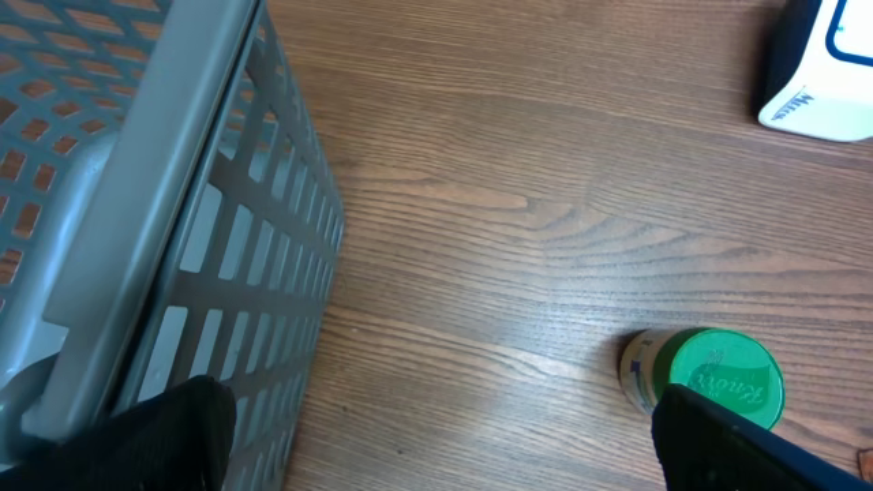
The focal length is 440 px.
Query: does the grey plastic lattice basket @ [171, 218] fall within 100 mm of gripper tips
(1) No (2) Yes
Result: (2)
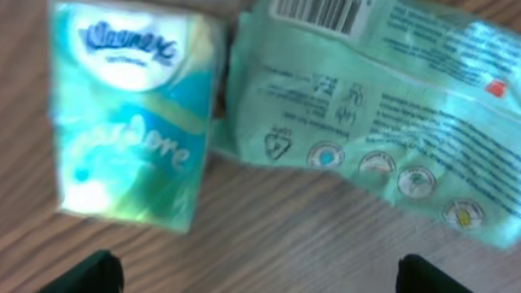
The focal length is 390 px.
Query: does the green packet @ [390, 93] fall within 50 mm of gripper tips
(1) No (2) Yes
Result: (1)
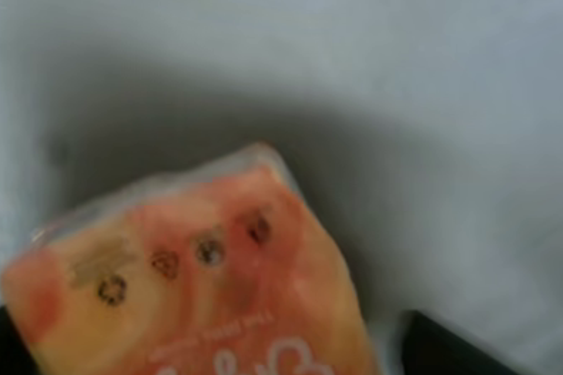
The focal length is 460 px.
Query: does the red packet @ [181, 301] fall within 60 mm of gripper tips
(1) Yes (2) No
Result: (1)
